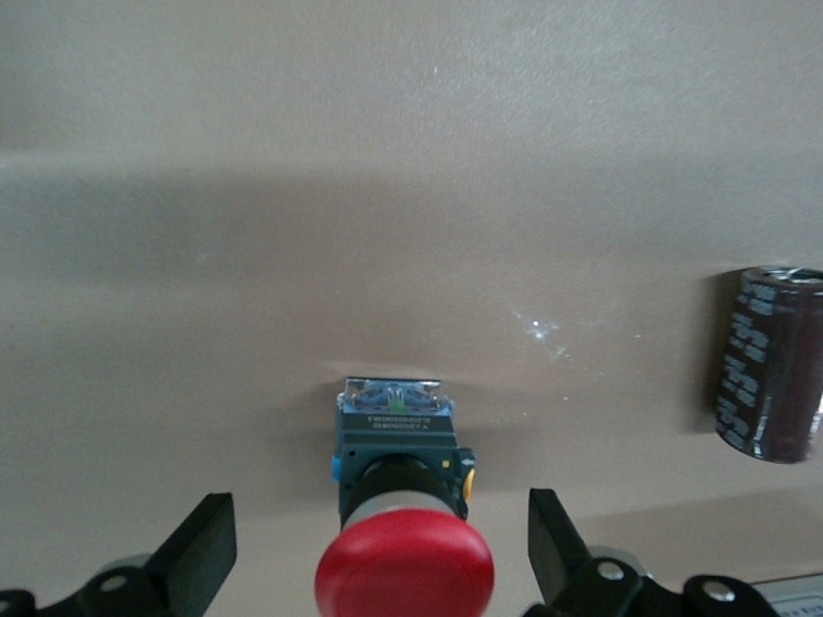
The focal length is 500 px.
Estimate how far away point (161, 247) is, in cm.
14.9
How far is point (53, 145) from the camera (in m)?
0.138
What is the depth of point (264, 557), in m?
0.188
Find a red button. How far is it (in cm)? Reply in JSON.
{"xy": [404, 562], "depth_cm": 10.0}
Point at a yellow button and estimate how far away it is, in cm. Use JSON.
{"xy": [470, 476], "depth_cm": 14.7}
